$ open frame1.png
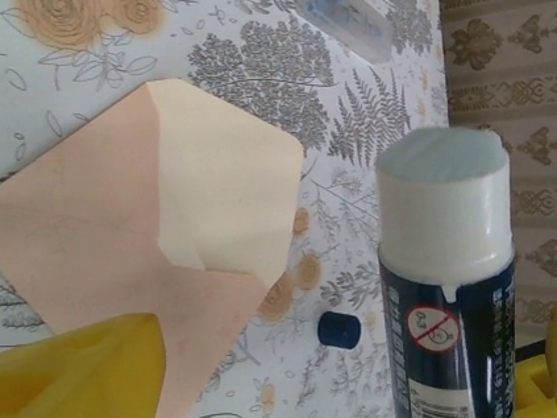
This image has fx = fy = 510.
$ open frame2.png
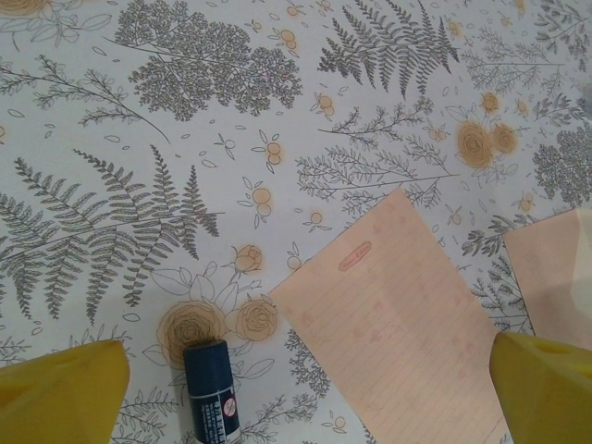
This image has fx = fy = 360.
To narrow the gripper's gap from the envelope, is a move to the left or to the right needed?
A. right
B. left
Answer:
A. right
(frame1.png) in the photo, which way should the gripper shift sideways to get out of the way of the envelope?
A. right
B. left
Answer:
A. right
